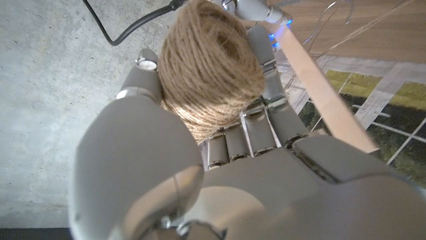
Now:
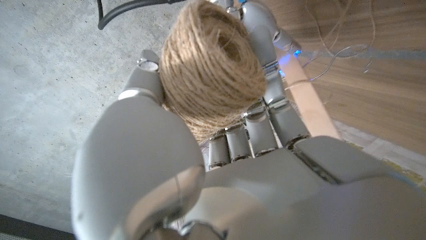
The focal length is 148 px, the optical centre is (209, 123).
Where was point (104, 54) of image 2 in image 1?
[104, 64]
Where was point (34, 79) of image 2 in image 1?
[52, 110]
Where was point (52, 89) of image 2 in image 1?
[70, 113]
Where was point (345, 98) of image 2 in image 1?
[357, 31]
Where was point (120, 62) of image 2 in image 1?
[120, 67]
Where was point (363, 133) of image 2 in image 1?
[381, 61]
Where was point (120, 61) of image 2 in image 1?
[120, 67]
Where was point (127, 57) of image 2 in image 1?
[125, 60]
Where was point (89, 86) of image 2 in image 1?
[100, 100]
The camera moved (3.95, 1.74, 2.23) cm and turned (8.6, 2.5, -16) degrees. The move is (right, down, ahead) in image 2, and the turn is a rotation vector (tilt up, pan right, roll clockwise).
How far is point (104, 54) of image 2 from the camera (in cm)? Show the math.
Match in image 1: (104, 64)
Lens distortion: small, but non-square pixels can throw off triangulation
Depth by eye ≈ 70.7 cm
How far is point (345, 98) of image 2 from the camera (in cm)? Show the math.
Match in image 1: (357, 31)
Lens distortion: small, but non-square pixels can throw off triangulation
Depth by eye ≈ 43.2 cm
